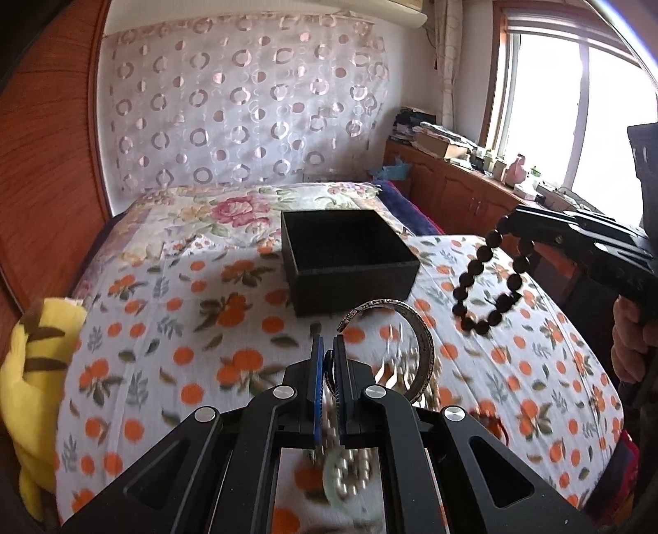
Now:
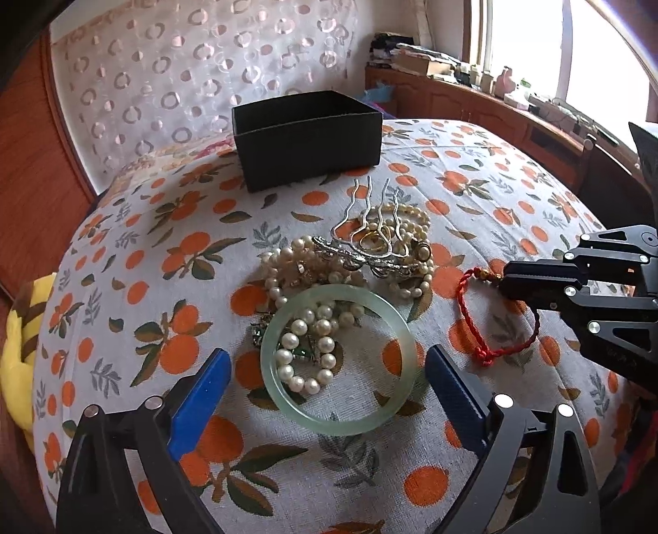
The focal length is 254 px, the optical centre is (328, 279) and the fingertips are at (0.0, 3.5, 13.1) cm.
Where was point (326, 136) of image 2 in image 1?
[372, 283]
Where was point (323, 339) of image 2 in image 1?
[363, 463]
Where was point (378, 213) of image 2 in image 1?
[405, 360]
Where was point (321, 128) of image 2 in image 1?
[369, 277]
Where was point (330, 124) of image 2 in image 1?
[376, 273]
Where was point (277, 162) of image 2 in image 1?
[326, 298]
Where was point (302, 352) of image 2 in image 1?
[347, 469]
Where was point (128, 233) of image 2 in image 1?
[171, 320]
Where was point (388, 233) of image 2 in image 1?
[410, 381]
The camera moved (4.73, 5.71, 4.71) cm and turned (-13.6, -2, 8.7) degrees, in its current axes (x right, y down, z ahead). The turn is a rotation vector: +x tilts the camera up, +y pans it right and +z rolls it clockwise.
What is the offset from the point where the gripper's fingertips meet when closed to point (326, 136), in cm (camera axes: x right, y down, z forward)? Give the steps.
Match in image 1: (372, 283)
Lens distortion: too large to triangulate
Estimated depth ≈ 18.6 cm
Right of the camera ≈ -0.1 cm
Down from the camera ≈ -11.8 cm
Offset = (right, down, depth) - fingertips = (-0.1, -11.8, 18.6) - (0.0, 3.5, 13.1) = (-0.1, -15.3, 5.5) cm
If I closed now, would that point be between the fingertips? no
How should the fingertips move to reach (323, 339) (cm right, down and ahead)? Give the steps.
Match in image 1: (363, 463)
Lens distortion: too large to triangulate
Estimated depth ≈ 11.5 cm
Right of the camera = (x - centre x) × depth / focal length = (323 - 328) × 11.5 / 254 = -0.2 cm
Down from the camera = (y - centre y) × depth / focal length = (339 - 279) × 11.5 / 254 = 2.7 cm
Offset = (right, down, depth) - fingertips = (-0.2, 2.7, 11.5) - (0.0, 3.5, 13.1) = (-0.2, -0.8, -1.6) cm
If I closed now, would that point be between the fingertips? maybe
